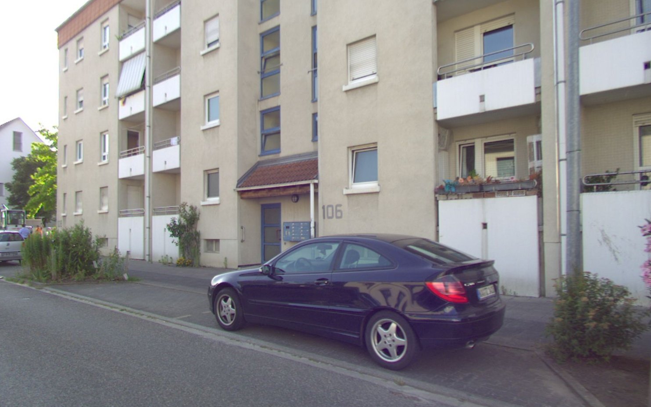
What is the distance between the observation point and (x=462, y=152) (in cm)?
1149

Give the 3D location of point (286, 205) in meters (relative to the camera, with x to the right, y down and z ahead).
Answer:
(-1.34, 0.07, 14.70)

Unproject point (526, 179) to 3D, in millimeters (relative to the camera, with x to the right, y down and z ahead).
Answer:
(4544, -533, 10240)

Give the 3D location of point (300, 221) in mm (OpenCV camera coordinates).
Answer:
(-831, 554, 14290)

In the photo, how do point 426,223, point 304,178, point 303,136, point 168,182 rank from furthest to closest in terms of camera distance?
point 168,182 > point 303,136 > point 304,178 > point 426,223

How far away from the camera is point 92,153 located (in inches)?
881

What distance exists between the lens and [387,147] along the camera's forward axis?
11162 mm

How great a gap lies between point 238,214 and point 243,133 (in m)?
2.79

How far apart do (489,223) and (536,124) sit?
258cm

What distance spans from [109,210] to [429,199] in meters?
16.6

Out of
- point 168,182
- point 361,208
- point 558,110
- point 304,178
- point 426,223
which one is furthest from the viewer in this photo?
point 168,182

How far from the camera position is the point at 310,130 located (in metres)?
14.2

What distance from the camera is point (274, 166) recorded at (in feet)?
49.5

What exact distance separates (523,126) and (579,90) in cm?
519

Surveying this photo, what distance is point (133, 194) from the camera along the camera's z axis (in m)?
21.3

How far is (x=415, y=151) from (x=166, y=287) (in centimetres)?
725

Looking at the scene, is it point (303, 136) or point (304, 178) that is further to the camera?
point (303, 136)

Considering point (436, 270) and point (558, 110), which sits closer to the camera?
point (436, 270)

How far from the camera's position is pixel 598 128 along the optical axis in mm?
9412

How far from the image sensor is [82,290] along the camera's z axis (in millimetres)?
11094

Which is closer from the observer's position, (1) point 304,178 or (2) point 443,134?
(2) point 443,134

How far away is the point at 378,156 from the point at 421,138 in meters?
1.41

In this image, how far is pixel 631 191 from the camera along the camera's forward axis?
906cm
